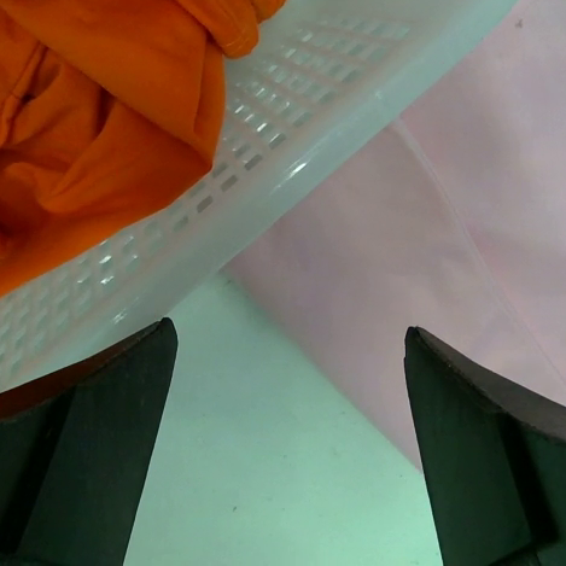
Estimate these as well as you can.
> The pink cloth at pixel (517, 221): left or right of the hand?
right
> In this wrist-cam shot, is the basket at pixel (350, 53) on the left or the right side of the fingers?
right
> sideways move needed to align with the orange t-shirt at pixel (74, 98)? Measure in cm. Use signs: + is left.
+8
> Moving forward 7 centimetres along where it's aimed, does the hand stay short of the pink cloth? (yes/no)
Yes
> how far till the fingertips are even with the basket
Measure in cm.
8
